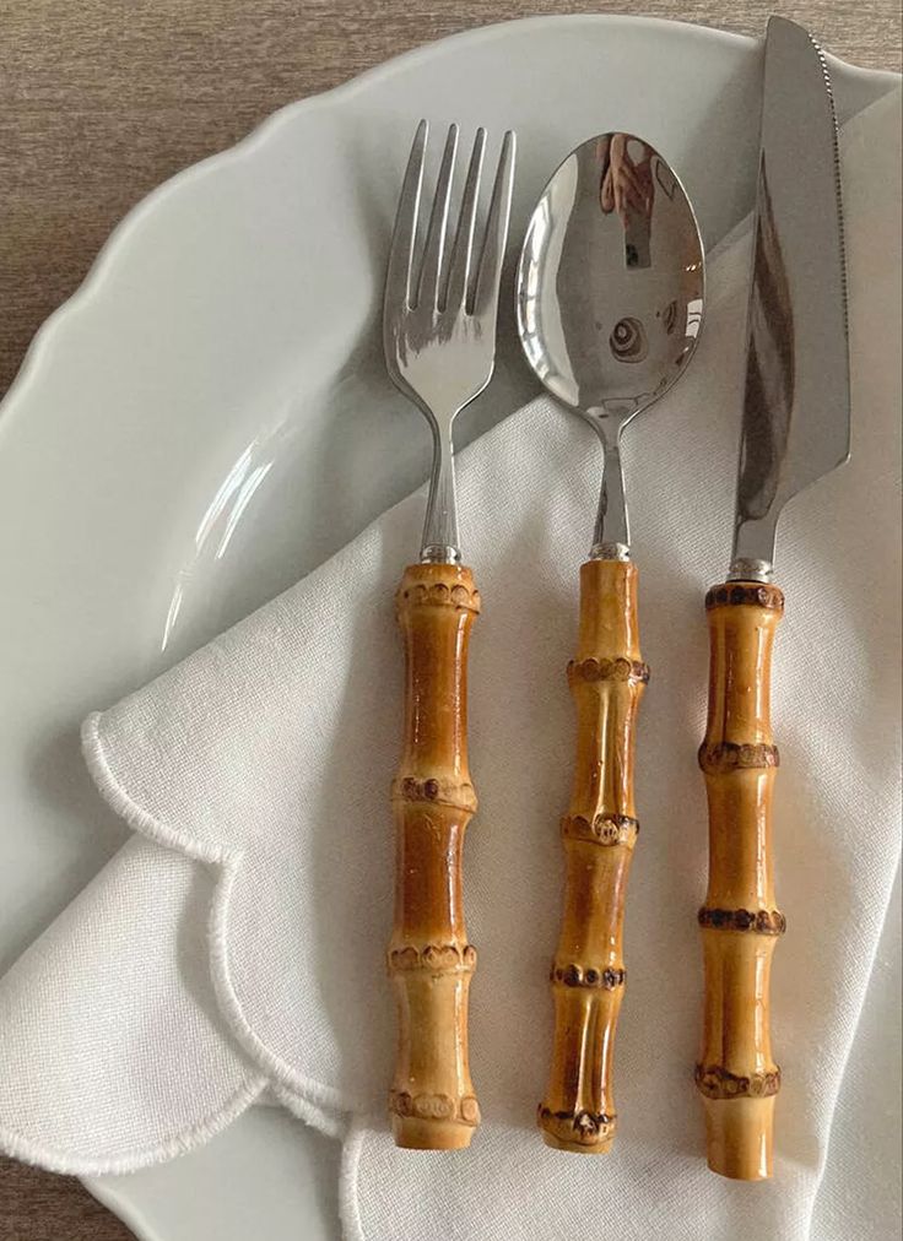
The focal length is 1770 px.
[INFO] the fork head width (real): 2.3 centimeters
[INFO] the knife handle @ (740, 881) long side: 11.5 centimeters
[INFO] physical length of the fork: 20.1 centimeters
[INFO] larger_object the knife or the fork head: The knife
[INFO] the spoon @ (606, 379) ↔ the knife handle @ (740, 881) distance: 10.8 centimeters
